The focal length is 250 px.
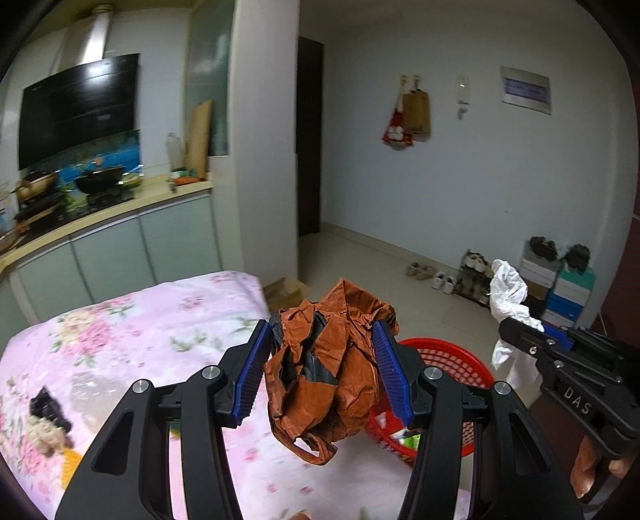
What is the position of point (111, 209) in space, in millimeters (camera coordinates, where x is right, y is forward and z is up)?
(-892, 757, 240)

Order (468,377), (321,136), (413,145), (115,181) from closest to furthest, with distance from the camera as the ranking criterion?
(468,377)
(115,181)
(413,145)
(321,136)

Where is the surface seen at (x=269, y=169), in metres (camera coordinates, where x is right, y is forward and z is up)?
(-0.214, 0.986, 0.414)

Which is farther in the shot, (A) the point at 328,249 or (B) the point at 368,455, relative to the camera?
(A) the point at 328,249

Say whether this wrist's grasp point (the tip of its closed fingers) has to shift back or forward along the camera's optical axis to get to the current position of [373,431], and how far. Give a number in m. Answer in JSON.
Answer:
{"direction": "forward", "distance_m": 0.096}

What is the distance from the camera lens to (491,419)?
0.049 meters

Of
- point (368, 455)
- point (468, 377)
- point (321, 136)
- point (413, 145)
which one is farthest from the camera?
point (321, 136)

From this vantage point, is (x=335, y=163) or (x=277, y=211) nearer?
(x=277, y=211)

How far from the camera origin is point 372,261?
6.627ft

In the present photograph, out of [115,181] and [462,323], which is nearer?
[115,181]

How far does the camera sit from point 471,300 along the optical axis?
59.04 inches

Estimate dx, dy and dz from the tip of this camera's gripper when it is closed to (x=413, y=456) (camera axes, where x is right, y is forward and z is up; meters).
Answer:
(0.100, 0.059, -0.168)

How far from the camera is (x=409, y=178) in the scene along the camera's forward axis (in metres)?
1.785

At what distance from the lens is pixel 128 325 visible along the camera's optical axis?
1.045 feet

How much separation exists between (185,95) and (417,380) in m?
1.781

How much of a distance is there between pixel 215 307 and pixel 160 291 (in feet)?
0.460

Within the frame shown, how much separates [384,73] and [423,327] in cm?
193.3

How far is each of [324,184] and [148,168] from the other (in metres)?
1.670

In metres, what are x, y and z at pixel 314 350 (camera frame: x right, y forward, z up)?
(-0.002, 0.095, -0.034)

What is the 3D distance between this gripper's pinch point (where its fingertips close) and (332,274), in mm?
1691

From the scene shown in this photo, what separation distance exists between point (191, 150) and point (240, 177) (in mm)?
482

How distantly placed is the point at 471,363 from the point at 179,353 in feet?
1.429

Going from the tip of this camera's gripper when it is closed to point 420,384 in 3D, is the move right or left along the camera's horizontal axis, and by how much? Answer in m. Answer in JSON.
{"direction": "right", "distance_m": 0.033}

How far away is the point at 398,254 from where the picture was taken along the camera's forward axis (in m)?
2.090

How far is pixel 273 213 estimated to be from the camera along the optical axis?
1087 millimetres

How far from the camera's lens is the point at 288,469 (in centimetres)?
17.1

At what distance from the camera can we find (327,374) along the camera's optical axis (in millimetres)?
90
